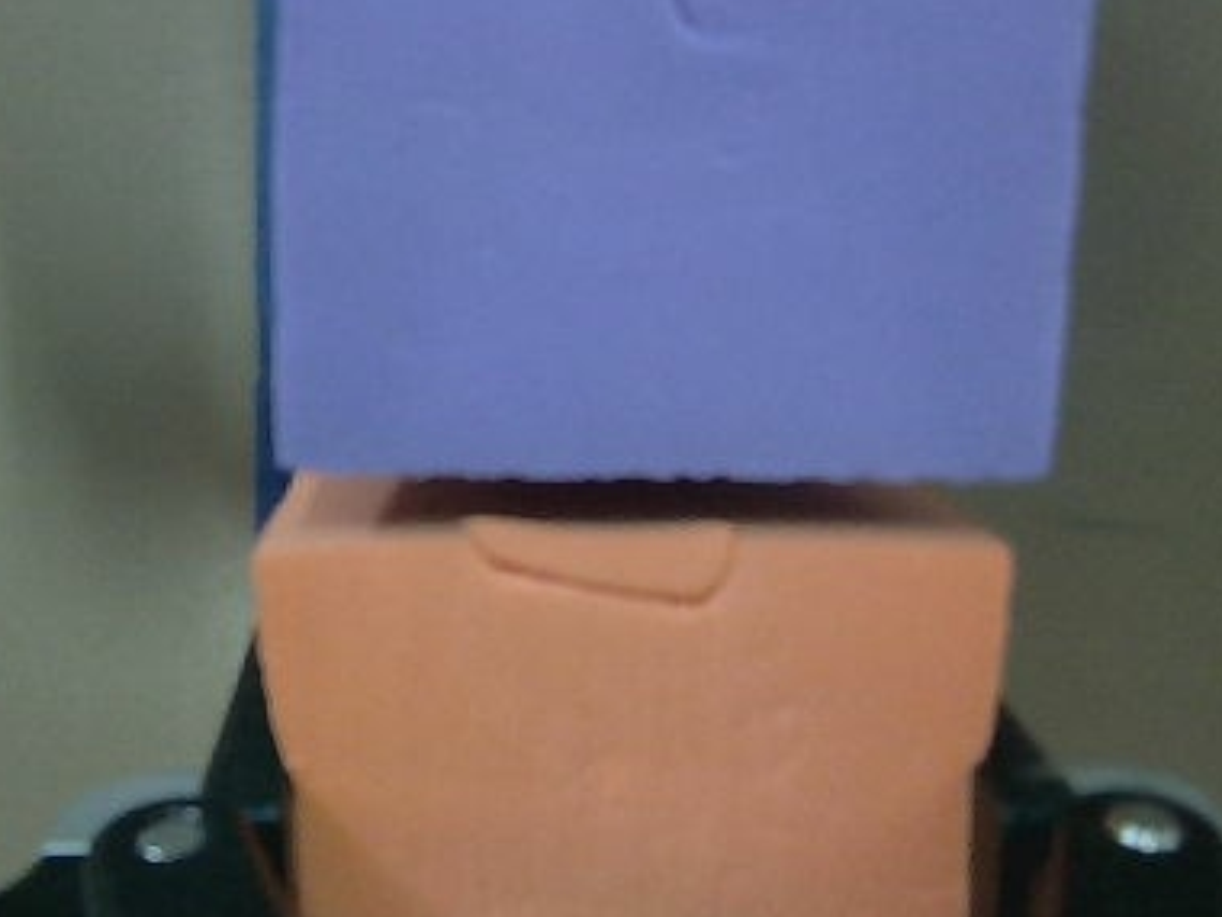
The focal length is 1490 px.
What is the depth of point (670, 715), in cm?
11.8
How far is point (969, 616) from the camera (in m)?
0.117
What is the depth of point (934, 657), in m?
0.117
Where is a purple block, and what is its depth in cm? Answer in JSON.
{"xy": [696, 40], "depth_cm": 10.1}
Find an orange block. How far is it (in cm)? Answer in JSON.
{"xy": [631, 780], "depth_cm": 11.9}
